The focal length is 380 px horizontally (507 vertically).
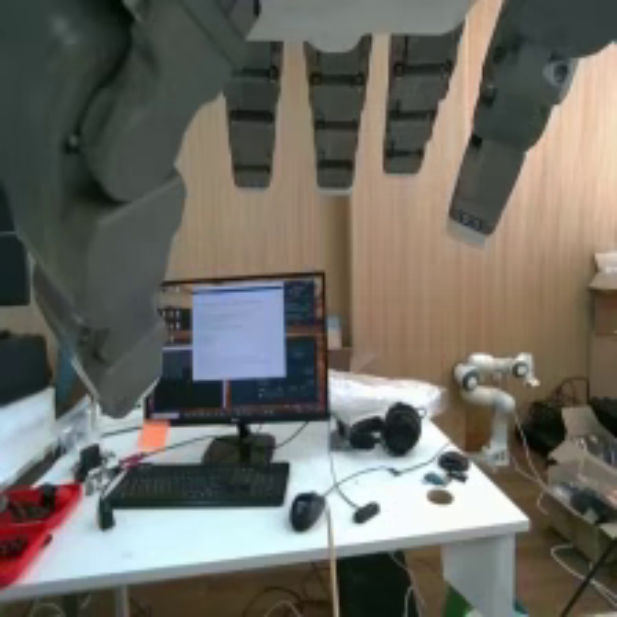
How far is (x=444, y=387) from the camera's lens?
2824 mm

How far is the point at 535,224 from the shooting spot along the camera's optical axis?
2.870m

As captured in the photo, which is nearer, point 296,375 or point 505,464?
point 296,375

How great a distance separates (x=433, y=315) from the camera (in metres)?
2.786

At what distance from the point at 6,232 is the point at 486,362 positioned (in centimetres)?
261.5

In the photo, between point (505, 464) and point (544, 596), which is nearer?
point (544, 596)

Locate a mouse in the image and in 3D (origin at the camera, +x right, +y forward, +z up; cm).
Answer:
(307, 510), at (-1.2, 80.5, -32.8)

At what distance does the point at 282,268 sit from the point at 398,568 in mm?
1999

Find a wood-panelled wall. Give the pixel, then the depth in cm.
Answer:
(411, 263), 273.5 cm

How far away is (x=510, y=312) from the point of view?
2883mm

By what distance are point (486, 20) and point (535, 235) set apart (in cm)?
125.3

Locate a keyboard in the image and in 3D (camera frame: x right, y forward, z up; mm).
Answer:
(199, 483), at (-286, 954, -337)

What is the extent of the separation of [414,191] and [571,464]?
158.3cm

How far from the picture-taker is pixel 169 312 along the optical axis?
112.5 cm

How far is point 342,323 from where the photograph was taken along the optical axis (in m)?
2.900

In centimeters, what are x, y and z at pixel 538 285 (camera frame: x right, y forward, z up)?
(174.8, 290.0, 12.9)

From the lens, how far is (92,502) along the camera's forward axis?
924 mm

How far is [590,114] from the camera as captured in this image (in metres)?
2.874

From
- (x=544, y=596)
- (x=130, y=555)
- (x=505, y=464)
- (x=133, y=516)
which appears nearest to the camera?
(x=130, y=555)

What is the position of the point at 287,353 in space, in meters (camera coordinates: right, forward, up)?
(-0.071, 1.095, -0.102)

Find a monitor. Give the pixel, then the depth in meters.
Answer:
[238, 348], 1.105 meters
